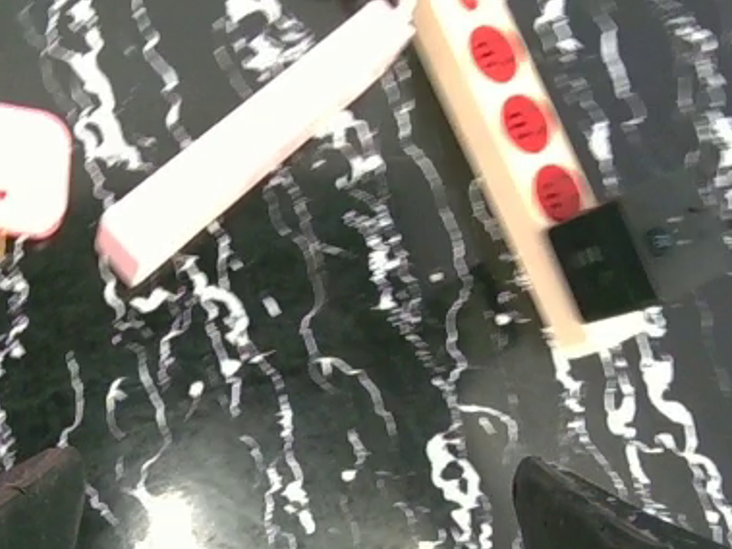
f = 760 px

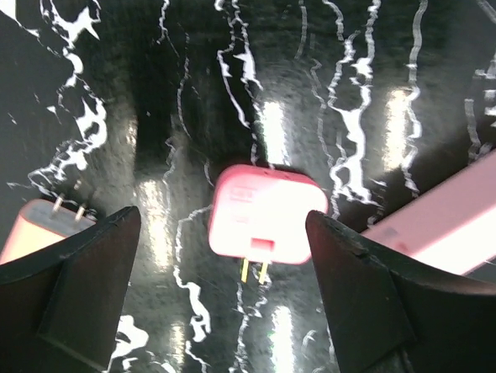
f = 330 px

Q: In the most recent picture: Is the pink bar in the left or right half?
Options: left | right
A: right
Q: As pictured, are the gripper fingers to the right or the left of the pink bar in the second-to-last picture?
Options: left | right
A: right
